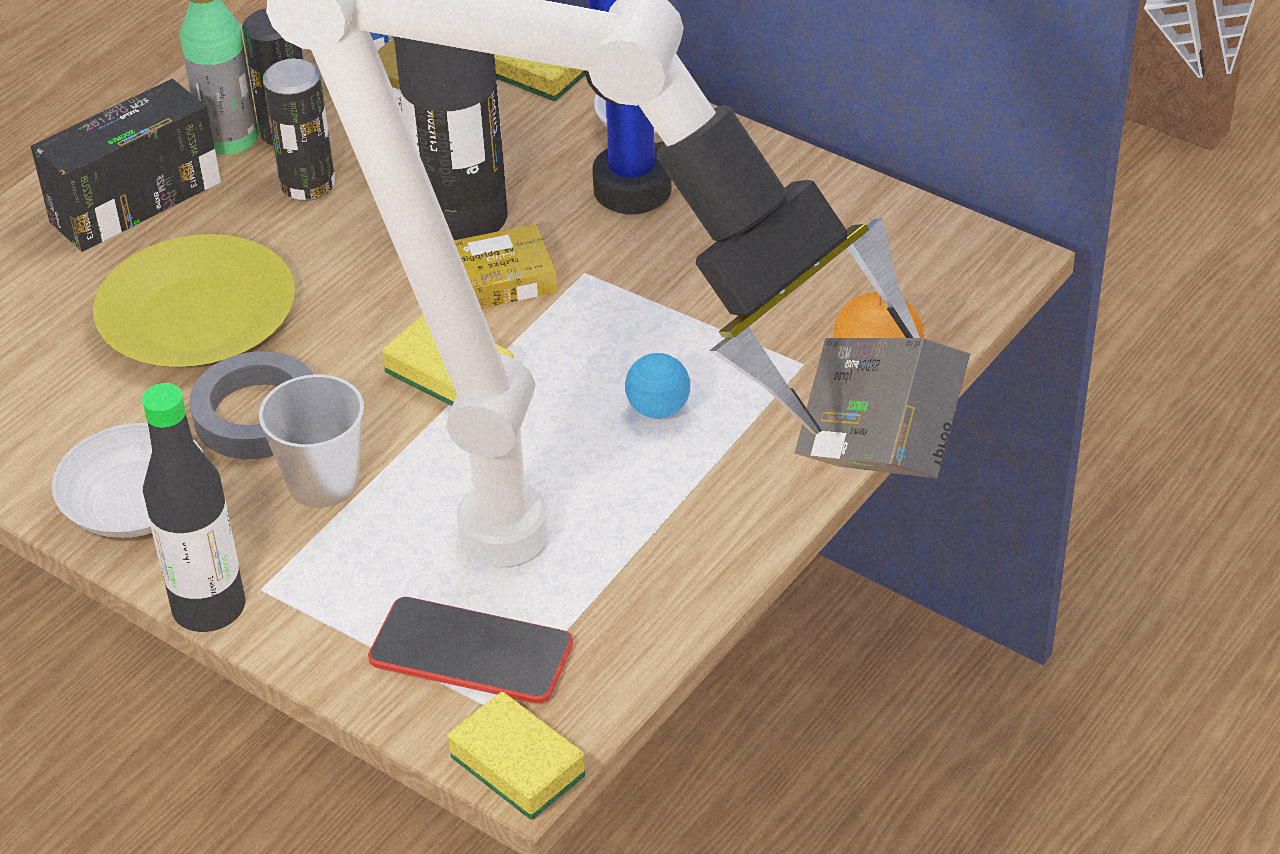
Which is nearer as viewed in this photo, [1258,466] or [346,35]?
[346,35]

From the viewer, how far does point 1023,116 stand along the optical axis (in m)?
2.269

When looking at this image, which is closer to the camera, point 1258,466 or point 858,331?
point 858,331

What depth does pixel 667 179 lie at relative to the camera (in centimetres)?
234.1

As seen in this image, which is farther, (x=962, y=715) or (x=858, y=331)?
(x=962, y=715)

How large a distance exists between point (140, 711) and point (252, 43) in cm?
78.8

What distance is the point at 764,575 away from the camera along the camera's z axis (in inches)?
79.23

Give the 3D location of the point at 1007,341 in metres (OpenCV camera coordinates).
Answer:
(0.332, -0.077, 2.239)

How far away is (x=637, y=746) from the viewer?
1.915 meters

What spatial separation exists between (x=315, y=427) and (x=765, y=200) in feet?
1.697

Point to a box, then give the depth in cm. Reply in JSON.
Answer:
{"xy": [126, 164], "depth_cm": 231.0}

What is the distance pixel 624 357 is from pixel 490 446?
0.300 metres

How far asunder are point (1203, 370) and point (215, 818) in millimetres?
1319

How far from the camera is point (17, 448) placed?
2.144 metres

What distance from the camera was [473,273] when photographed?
225.3cm

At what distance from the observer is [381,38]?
96.65 inches

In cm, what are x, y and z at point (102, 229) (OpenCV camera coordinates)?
(-50.6, -18.6, 233.2)

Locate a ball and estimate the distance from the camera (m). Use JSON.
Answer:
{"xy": [657, 385], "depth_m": 2.106}

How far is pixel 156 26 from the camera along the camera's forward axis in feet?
11.983
